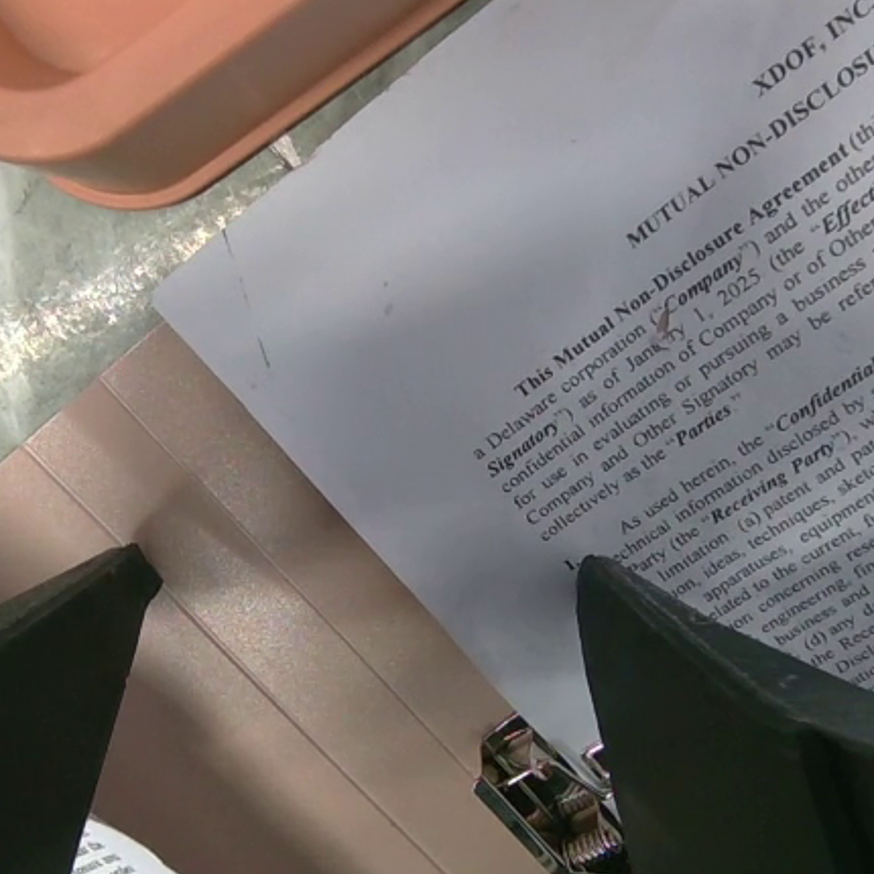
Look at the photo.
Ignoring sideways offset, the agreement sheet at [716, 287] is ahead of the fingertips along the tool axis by 29 mm.
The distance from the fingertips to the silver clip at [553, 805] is 67 mm.
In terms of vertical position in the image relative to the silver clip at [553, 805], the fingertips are further up.
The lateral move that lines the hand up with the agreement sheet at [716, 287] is 61 mm right.
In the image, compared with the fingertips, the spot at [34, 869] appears lower.
